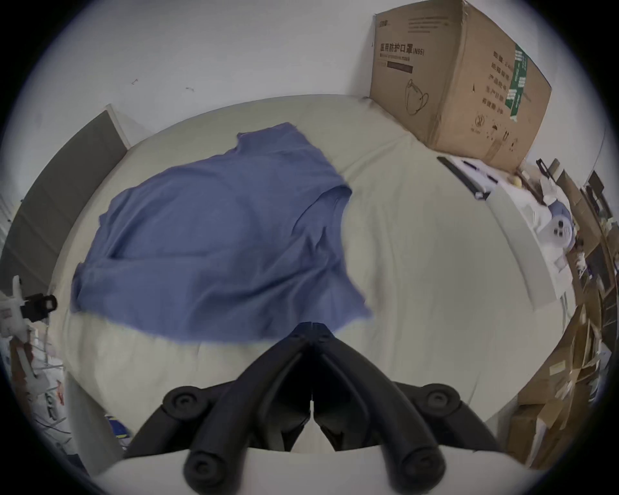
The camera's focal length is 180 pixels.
Tell me the distance from the viewpoint to the spot at column 227, row 232. Reply in plain English.
Looks like 24.4 centimeters.
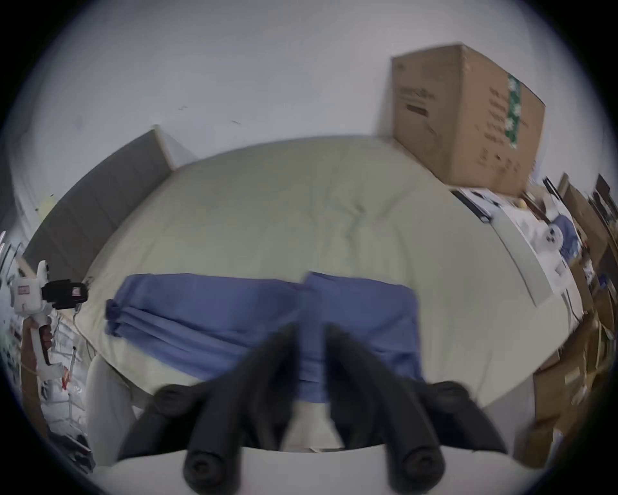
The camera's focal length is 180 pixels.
Tell me the distance from the viewpoint to the spot at column 370, row 326. Reply in plain English.
Looks like 22.7 centimeters.
